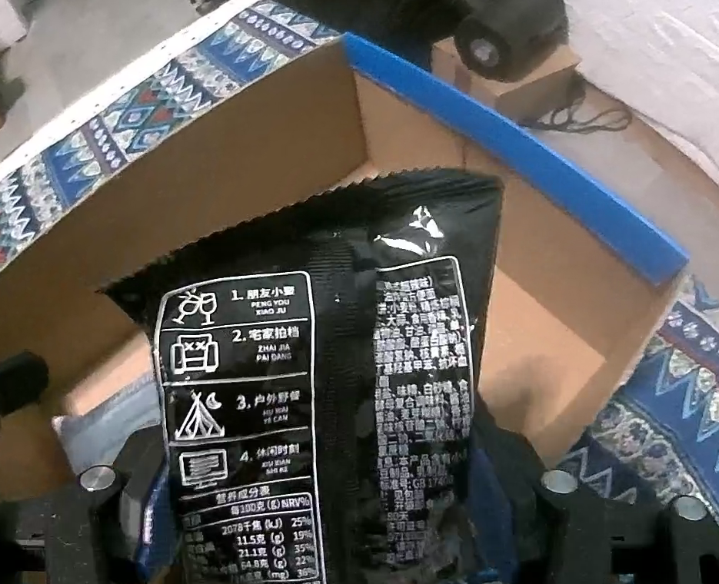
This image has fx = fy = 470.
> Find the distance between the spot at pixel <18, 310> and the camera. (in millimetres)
approx. 212 millimetres
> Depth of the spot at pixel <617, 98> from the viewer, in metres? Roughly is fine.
approx. 0.76 metres
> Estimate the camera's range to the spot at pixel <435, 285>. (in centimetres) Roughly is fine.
approx. 10 centimetres
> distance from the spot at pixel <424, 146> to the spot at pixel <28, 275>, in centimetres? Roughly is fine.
approx. 23 centimetres
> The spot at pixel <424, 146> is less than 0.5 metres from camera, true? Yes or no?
yes
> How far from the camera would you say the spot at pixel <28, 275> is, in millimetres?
approx. 205 millimetres
